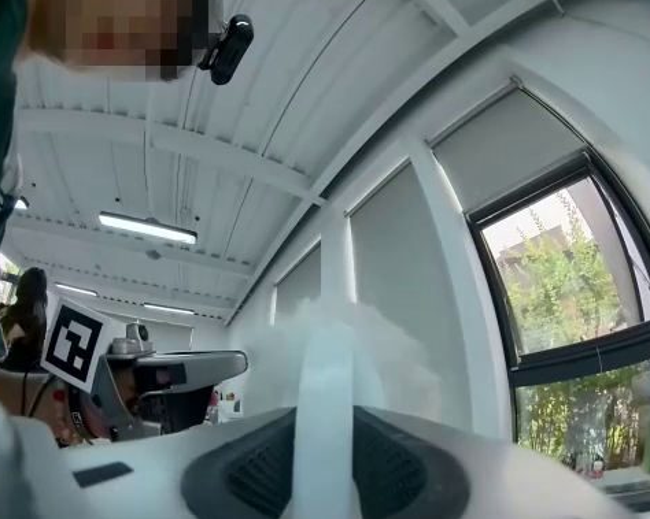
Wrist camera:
Tell me which of the spot at pixel (211, 223) and the spot at pixel (438, 285) sits nearer to the lens.

the spot at pixel (438, 285)

I'm wondering how far the spot at pixel (301, 180) is from the spot at pixel (424, 232). [feet] Round it.

4 ft

The spot at pixel (438, 285) from the spot at pixel (409, 195), distance (feet)? Round it.

2 ft

the depth at the spot at pixel (409, 195) (feet)? Round it.

4 ft

From where this photo was taken, how far away is the spot at pixel (424, 232) (feet)? Round it.

4 ft

For this image, determine the depth of the spot at pixel (301, 180). [feet] Round it.

6 ft

Could you estimate how far the spot at pixel (187, 223) is from the camera (feet)? Round it.

8 ft

